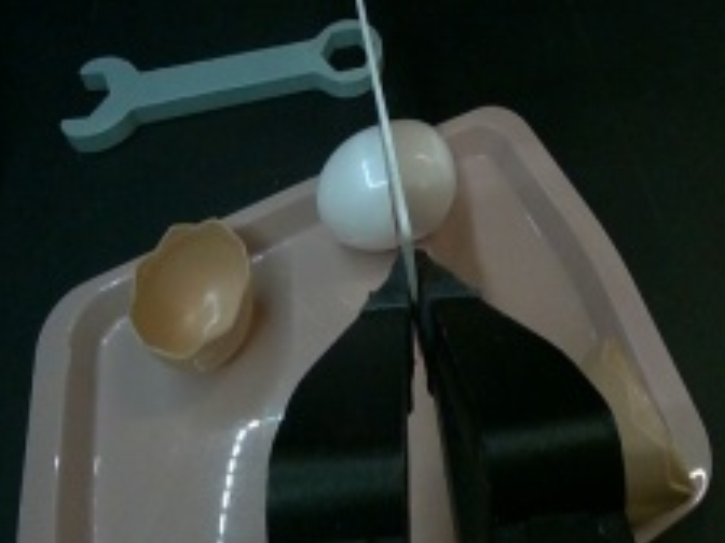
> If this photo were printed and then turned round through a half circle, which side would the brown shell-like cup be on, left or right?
right
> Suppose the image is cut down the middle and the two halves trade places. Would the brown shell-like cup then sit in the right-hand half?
yes
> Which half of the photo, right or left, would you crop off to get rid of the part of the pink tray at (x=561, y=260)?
right
